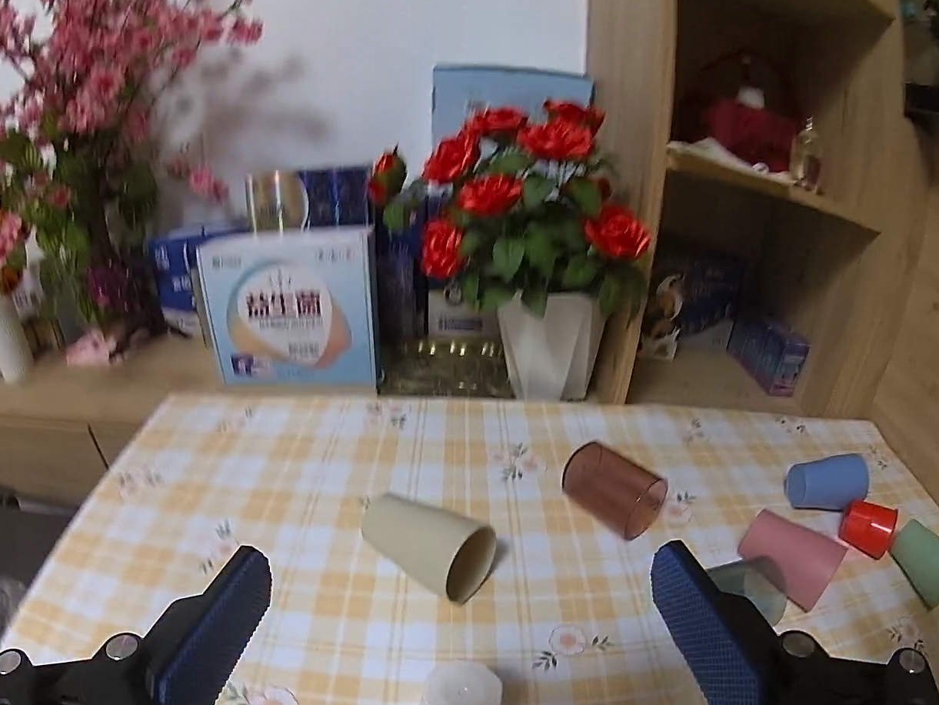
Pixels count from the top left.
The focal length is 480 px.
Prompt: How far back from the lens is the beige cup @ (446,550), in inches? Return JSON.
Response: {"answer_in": 13.8}

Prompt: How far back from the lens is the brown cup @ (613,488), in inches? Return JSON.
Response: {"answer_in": 16.9}

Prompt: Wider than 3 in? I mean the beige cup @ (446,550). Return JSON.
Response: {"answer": false}

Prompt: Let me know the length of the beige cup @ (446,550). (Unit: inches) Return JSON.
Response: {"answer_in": 4.7}

